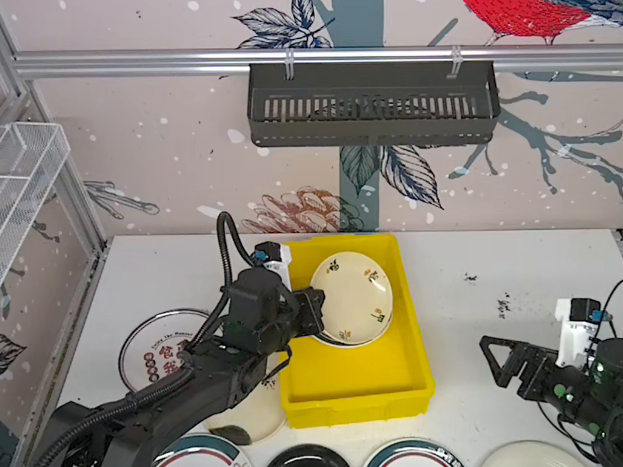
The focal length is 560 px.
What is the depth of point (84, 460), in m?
0.514
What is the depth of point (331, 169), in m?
1.176
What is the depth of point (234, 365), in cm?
65.8
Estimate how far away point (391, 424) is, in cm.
95.2
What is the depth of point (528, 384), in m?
0.711
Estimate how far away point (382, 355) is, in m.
1.037
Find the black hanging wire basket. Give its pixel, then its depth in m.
(315, 103), 0.976 m
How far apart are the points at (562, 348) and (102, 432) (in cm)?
54.6
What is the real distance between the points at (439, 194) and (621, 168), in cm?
37.8
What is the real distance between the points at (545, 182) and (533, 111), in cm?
18.4
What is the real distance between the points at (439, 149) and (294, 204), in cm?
33.3
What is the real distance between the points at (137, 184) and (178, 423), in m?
0.773
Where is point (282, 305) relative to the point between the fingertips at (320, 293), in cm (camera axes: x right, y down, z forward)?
-5.3, 1.5, -10.4
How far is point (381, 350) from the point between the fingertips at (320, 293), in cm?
20.5
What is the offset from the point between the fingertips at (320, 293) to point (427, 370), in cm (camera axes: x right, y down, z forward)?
17.5, 12.6, 1.1
